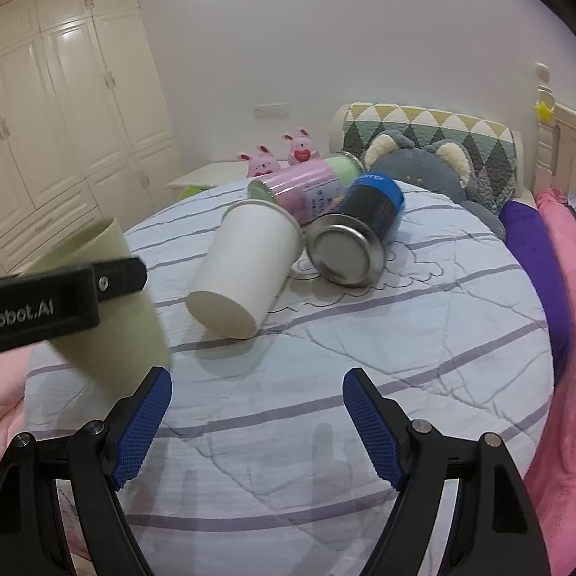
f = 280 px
With the gripper opened to 20 mm, will the white paper cup at pixel (x=257, y=244) fit between the fingers?
no

What is the longest dimension of the white paper cup at pixel (x=257, y=244) (mm)? Tell me briefly.
I'd guess 102 mm.

In this picture, how far from the camera is the pale green cup at pixel (x=117, y=352) (mm)? Tell me briefly.
The depth is 135 mm.

The white paper cup at pixel (x=257, y=244) is how far from the camera (mm)? Tell me briefly.
Somewhere near 183 mm.

